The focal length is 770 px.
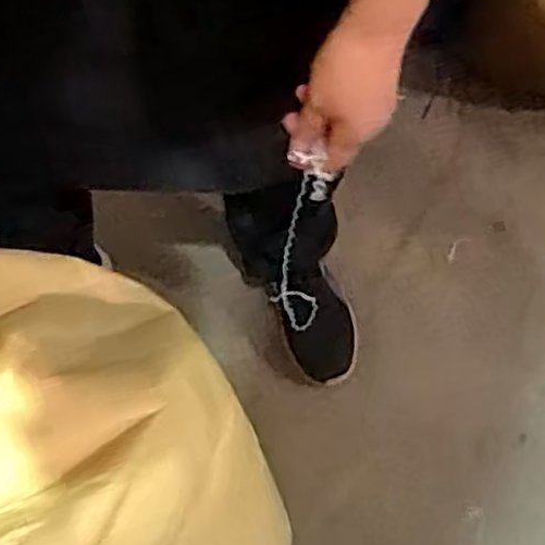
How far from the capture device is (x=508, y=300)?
1054 mm

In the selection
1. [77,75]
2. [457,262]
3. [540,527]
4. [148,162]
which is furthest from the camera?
[457,262]

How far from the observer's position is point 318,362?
1.007 metres

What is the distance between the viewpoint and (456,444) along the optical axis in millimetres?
973

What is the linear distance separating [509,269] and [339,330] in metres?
0.267

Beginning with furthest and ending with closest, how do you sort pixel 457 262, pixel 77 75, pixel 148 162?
pixel 457 262, pixel 148 162, pixel 77 75

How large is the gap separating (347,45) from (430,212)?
0.672 meters

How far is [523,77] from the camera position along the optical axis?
1.053 meters

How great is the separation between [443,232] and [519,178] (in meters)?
0.152

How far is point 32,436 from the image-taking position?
0.476m

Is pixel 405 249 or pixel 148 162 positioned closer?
pixel 148 162

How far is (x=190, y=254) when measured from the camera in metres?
1.080

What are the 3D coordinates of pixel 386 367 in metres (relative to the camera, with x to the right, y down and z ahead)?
(0.152, 0.126, 1.019)

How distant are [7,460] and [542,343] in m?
0.750

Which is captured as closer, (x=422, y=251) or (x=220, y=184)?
(x=220, y=184)

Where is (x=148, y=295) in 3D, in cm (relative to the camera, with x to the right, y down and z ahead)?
(-10.9, 2.0, 67.9)

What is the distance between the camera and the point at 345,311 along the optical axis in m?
1.018

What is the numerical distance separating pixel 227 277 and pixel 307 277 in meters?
0.125

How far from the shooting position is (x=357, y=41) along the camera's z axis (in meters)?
0.475

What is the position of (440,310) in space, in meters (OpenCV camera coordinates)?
(0.232, 0.053, 1.056)

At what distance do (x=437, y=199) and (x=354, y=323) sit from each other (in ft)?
0.811

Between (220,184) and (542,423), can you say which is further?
(542,423)

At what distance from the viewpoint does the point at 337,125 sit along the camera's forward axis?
0.526 meters
